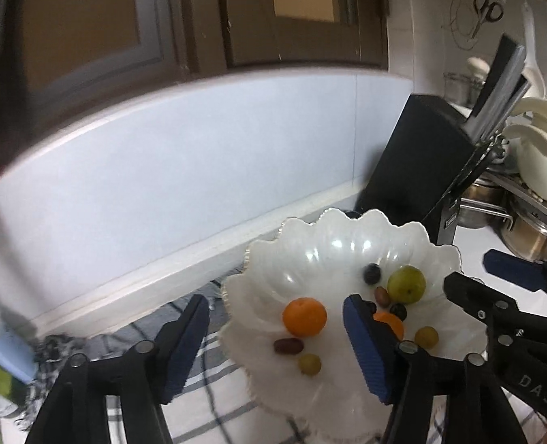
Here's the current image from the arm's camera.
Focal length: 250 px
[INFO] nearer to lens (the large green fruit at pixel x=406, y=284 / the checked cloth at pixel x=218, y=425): checked cloth
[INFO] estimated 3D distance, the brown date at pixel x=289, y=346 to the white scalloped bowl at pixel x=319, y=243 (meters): 0.144
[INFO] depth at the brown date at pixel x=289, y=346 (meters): 0.231
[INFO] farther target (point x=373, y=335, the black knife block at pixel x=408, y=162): black knife block at pixel x=408, y=162
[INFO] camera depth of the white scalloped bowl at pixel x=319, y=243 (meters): 0.326
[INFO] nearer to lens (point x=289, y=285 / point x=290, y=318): point x=290, y=318
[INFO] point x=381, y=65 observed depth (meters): 0.415
